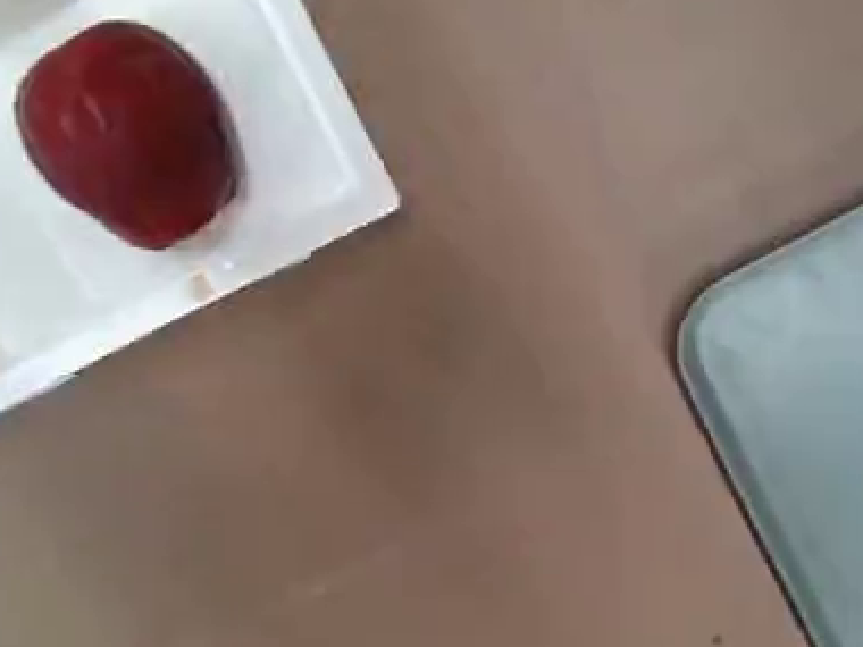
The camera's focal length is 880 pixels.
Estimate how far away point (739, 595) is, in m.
0.430
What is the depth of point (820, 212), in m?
0.369
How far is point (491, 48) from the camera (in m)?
0.364
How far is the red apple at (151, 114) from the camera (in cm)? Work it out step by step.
Real size ≈ 7.4 cm
Endpoints: (68, 198), (199, 67)
Size in pixels = √((199 - 68)² + (198 - 67)²) = 185 px
Depth = focal length · real size / size in pixels = 880 · 7.4 / 185 = 35.2 cm
